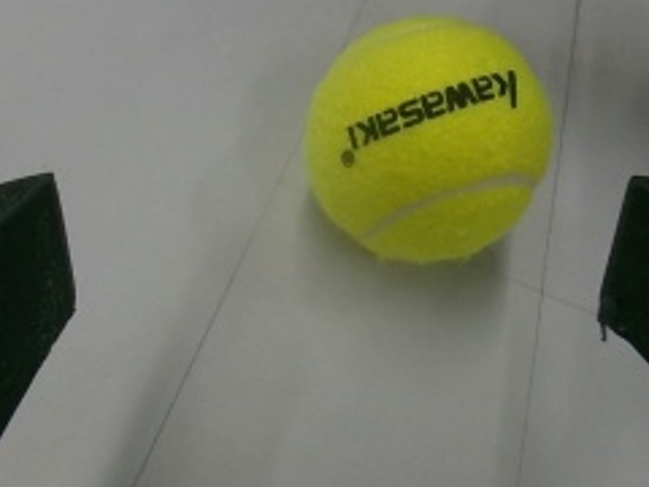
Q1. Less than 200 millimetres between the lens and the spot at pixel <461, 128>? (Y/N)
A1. Y

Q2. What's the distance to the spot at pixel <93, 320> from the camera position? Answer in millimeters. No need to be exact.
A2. About 151 millimetres from the camera.

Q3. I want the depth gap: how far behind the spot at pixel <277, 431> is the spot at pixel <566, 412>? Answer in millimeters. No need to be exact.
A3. 24 millimetres behind.

